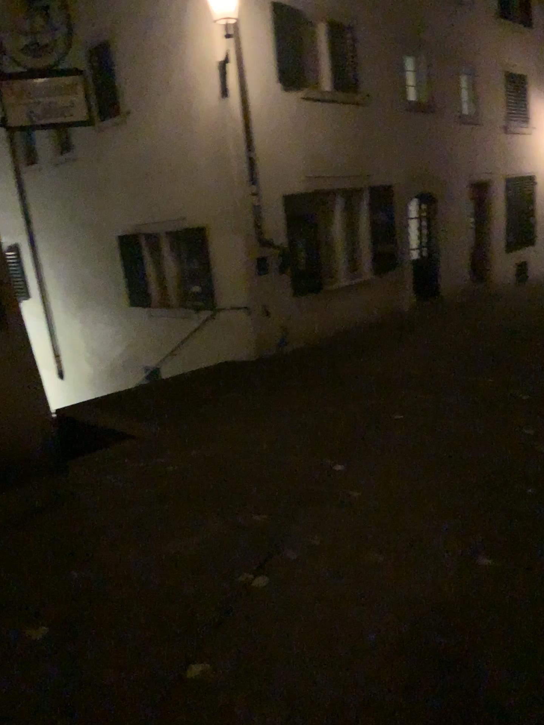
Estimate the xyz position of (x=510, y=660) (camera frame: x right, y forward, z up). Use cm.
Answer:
(93, 234, -119)

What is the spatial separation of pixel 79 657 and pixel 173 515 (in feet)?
5.12

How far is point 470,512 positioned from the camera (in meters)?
3.77

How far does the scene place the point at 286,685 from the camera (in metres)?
2.36

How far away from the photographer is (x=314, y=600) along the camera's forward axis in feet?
9.71

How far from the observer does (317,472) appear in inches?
189

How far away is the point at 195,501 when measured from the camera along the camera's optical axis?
439cm

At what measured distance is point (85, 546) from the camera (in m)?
3.69

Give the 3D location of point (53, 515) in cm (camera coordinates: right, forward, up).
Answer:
(-152, 422, -113)

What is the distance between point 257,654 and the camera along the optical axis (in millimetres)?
2578

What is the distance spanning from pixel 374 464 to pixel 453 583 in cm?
191

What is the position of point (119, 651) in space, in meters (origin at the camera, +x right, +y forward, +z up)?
(-0.67, 2.64, -1.31)

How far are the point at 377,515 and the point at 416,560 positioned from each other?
67cm

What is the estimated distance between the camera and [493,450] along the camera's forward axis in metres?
4.76

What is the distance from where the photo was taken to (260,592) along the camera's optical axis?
3.09 metres

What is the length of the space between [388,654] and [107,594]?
148 cm
